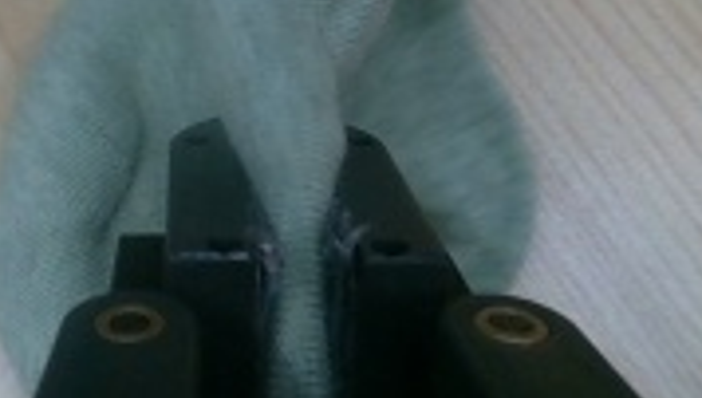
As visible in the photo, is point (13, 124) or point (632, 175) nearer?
point (13, 124)

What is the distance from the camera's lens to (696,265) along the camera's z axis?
147mm

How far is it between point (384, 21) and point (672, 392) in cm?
7.6

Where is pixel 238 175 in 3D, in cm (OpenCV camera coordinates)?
(-1.2, -0.3, 9.2)

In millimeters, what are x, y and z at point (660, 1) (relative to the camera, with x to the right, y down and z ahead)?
(49, -32, 148)

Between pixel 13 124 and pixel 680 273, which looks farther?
pixel 680 273

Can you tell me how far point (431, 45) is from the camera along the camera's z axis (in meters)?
0.124

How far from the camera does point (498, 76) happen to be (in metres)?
0.135

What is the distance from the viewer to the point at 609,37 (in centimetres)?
14.5

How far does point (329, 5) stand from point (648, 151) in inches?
2.75

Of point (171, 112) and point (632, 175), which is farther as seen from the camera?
point (632, 175)

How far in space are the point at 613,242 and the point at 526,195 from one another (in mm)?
20

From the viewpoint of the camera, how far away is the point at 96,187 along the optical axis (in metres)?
0.104

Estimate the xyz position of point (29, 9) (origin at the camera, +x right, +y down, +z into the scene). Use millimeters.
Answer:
(-49, -29, 124)

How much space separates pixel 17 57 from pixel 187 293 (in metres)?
0.065

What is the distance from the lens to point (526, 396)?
6.7cm

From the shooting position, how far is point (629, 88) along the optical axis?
14.6 cm

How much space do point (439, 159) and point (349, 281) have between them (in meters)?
0.043

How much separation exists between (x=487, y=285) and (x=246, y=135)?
0.148 feet

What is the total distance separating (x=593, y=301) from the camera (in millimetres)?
143

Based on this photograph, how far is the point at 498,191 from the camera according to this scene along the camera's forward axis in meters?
0.126
